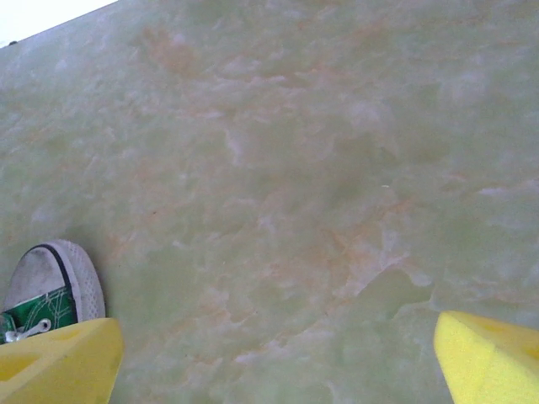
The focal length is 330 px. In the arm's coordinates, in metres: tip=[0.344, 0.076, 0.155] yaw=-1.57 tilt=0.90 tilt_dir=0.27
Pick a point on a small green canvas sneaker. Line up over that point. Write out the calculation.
Small green canvas sneaker: at (55, 292)
Where the gripper would land: (346, 339)
Error right in the image: about -0.217 m
Error up in the image: about 0.038 m
Image right, in the arm's axes = (cos(yaw), sin(yaw)) = (cos(-1.57), sin(-1.57)) = (0.001, -1.000)
Image up, in the arm's axes = (-sin(yaw), cos(yaw)) = (1.000, 0.001)
Move = error right * image right + error up * image up = -0.217 * (0.001, -1.000) + 0.038 * (1.000, 0.001) = (0.038, 0.217) m
Target = tip + move = (0.344, 0.076) + (0.038, 0.217) = (0.382, 0.293) m
Length of the move = sqrt(0.038^2 + 0.217^2) = 0.220 m
Lined up already (within 0.02 m)? 0.220 >= 0.02, so no
